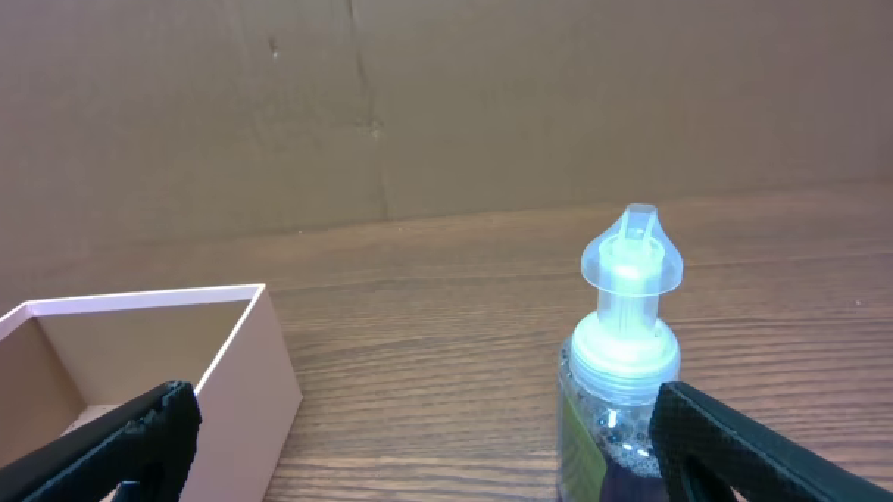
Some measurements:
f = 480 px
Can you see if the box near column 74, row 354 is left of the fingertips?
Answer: Yes
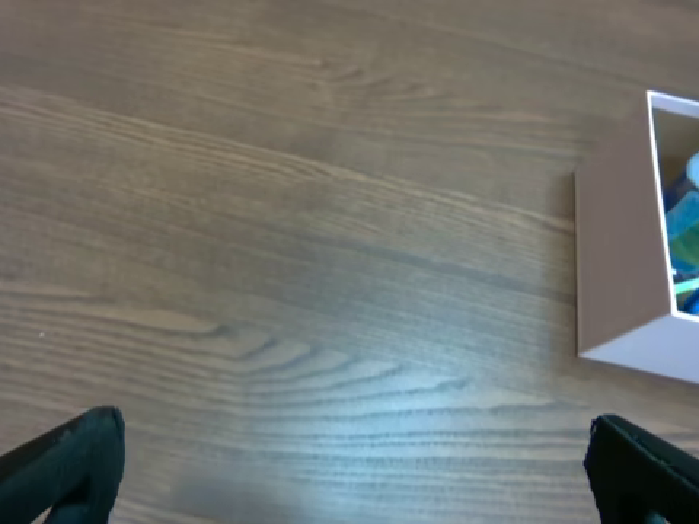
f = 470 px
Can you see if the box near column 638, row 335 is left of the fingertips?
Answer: No
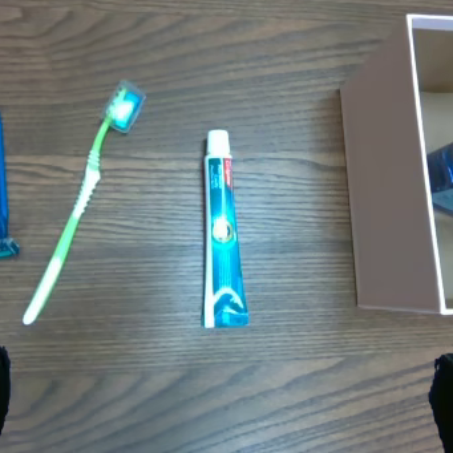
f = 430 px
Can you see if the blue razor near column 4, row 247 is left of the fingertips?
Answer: Yes
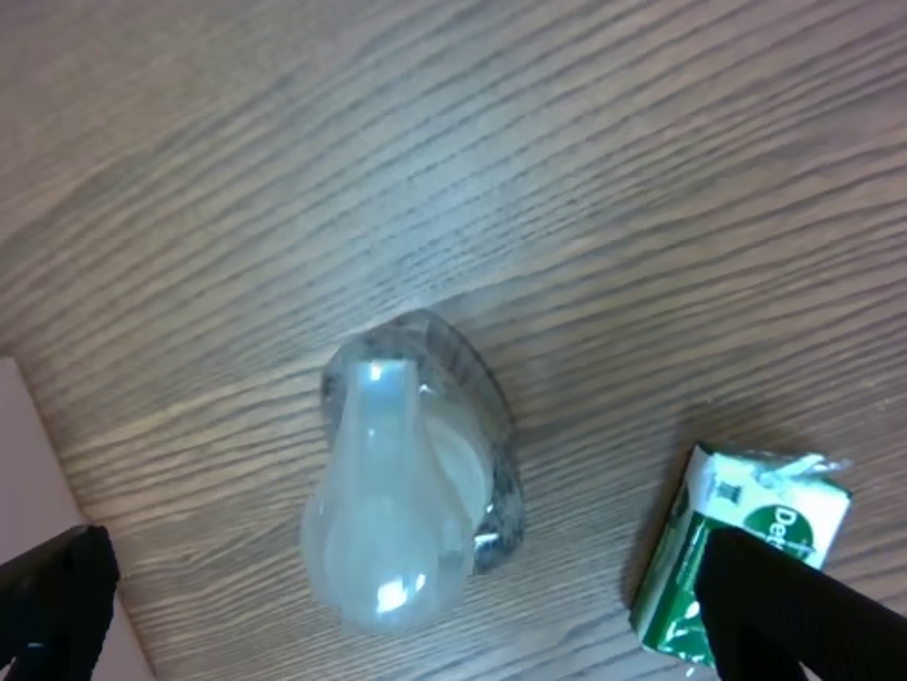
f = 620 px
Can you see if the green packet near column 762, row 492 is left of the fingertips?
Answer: No
